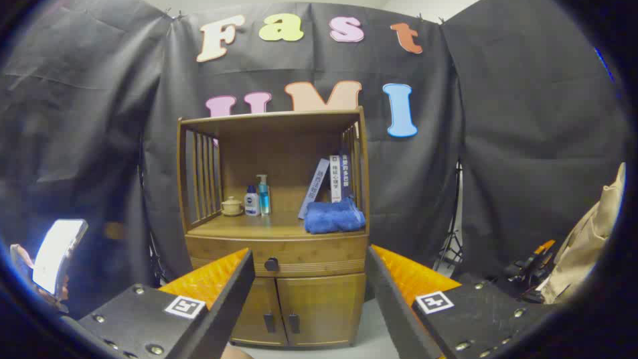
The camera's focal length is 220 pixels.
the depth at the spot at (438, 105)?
98.6 centimetres
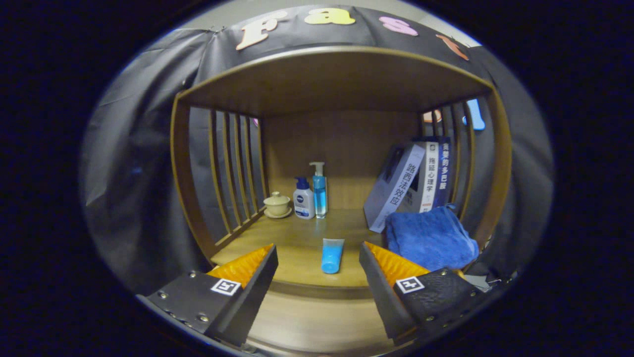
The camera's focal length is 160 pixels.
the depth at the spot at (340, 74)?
21.1 centimetres
